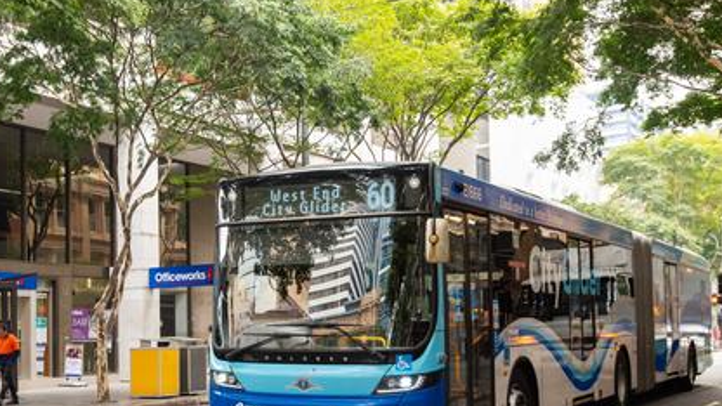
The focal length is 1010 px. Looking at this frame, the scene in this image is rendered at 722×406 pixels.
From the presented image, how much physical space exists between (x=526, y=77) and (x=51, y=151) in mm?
17211

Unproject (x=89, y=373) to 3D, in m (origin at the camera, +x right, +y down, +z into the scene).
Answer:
(-8.12, 5.11, 29.82)

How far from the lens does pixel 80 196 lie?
30.7 meters

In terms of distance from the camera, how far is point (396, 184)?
972cm

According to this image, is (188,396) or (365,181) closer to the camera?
(365,181)

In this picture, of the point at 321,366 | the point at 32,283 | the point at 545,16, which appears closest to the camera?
the point at 321,366

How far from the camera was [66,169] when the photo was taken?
99.2 ft

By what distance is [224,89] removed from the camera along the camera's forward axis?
866 inches

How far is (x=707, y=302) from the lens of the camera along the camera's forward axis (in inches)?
958

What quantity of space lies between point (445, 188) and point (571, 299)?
176 inches

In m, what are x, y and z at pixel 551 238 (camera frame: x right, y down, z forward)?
(2.45, 0.46, 13.13)

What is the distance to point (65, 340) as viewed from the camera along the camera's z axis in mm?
29751

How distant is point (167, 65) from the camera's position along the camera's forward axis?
20.7 meters

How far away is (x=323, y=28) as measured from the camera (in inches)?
869

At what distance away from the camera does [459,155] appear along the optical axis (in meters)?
54.3

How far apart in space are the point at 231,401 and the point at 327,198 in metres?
2.23

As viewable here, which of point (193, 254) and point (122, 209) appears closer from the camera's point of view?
point (122, 209)

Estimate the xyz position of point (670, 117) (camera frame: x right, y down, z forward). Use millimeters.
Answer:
(6342, -1757, 21027)

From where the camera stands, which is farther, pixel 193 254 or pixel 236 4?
pixel 193 254

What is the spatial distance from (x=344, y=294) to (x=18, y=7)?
301 inches

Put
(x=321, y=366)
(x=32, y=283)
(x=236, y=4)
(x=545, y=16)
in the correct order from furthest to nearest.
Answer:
(x=32, y=283) → (x=236, y=4) → (x=545, y=16) → (x=321, y=366)

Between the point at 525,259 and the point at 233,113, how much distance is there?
47.6 feet

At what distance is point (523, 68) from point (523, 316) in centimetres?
643
